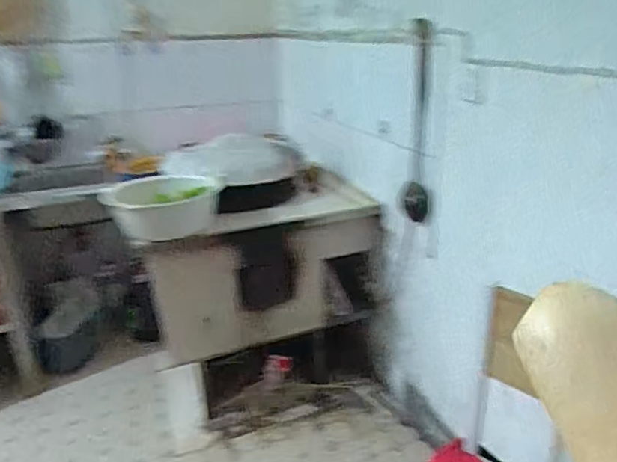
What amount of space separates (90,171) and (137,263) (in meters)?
0.441

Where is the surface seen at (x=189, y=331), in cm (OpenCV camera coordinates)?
(-49.7, 42.4, 219.1)

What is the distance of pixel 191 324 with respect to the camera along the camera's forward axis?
7.159 ft

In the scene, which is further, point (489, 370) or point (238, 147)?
point (238, 147)

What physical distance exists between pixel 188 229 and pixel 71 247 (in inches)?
42.86

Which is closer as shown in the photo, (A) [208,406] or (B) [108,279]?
(A) [208,406]

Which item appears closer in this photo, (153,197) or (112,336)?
(153,197)

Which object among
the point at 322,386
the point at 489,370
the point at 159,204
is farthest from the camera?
the point at 322,386

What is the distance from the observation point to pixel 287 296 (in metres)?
1.815

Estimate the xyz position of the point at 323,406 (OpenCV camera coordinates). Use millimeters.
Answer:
(58, 685, 1990)

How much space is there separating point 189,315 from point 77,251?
60.1 cm

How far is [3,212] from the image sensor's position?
204.2cm

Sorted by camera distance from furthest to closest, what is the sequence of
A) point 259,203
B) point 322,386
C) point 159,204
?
1. point 322,386
2. point 259,203
3. point 159,204

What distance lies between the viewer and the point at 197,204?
4.949ft

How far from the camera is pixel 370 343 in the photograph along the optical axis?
202.2 cm

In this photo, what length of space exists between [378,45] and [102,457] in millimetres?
1668

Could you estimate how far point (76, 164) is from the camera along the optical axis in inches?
90.01

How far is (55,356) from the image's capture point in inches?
99.69

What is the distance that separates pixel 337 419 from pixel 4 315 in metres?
1.347

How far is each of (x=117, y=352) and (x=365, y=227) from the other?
56.50 inches

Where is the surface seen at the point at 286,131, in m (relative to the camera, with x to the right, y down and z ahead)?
(-0.107, -0.492, 2.541)

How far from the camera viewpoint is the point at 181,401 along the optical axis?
2.071 m

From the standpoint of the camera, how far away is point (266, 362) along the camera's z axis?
211.7cm
